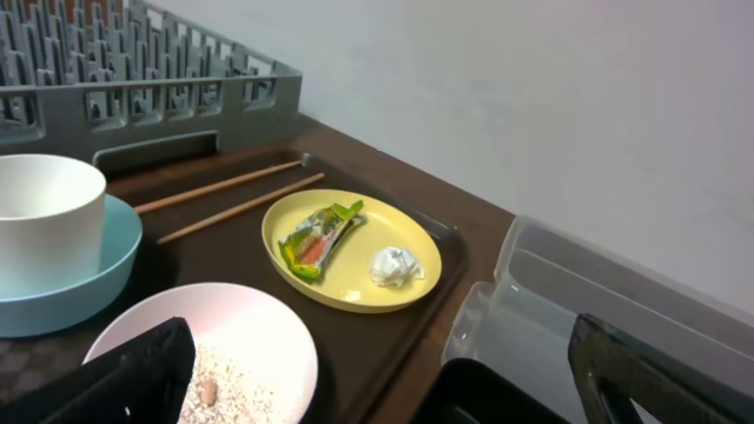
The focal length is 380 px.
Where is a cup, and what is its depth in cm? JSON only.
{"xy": [51, 184], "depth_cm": 24.8}
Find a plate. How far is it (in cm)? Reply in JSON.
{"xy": [346, 290], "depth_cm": 34.8}
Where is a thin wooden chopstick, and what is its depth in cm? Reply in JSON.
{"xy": [244, 206], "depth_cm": 41.0}
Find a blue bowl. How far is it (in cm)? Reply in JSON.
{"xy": [45, 312], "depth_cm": 22.5}
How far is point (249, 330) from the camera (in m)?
0.255
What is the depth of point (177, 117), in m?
0.435
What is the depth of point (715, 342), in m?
0.318
